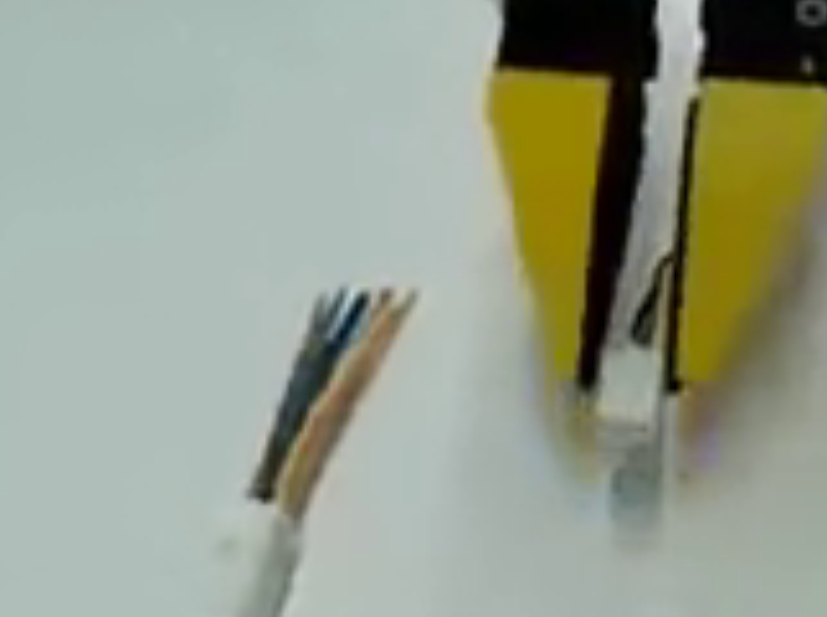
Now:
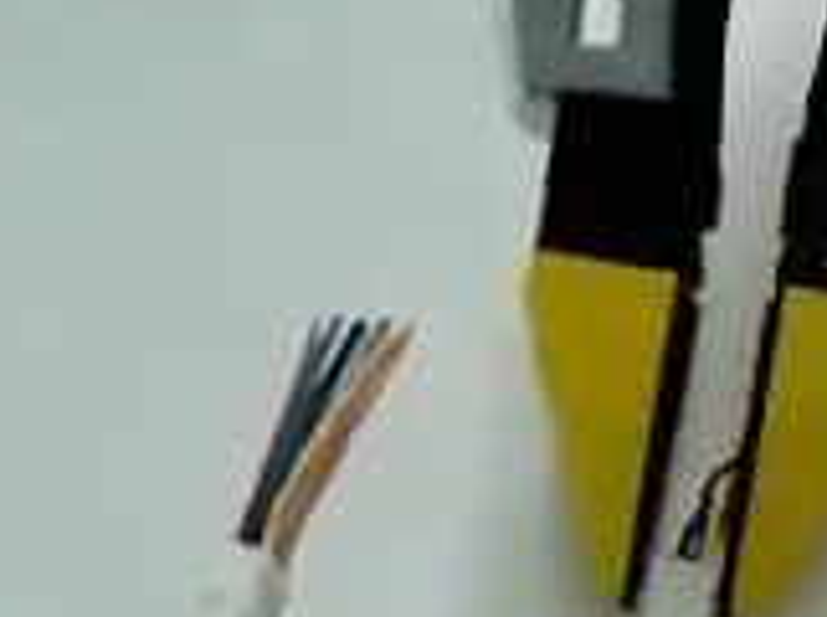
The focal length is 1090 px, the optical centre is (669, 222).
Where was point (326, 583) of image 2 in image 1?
[337, 539]
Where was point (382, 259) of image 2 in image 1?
[381, 239]
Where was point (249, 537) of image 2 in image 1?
[261, 495]
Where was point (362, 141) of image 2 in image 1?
[357, 134]
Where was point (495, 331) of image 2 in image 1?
[493, 296]
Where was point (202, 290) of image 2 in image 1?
[209, 280]
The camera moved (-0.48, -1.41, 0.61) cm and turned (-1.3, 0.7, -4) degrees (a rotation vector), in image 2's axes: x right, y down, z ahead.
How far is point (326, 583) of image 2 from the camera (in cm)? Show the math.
Match in image 1: (337, 539)
Lens distortion: too large to triangulate
Depth by eye ~ 16.6 cm
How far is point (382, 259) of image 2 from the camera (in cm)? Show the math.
Match in image 1: (381, 239)
Lens distortion: small
Corrected for the turn = (381, 239) rotated by (1.3, -0.7, 4) degrees = (367, 194)
Parallax in y = 194 - 259 = -65 px
Pixels from centre = 194 - 222 = -28 px
Depth = (focal length * move down - pixels from centre * move ahead) / parallax = (1090 * (-1.41) - (-28) * 0.61) / (-65) = (-1536.9 - (-17.08)) / (-65) = -1519.82 / (-65) = 23.4 cm
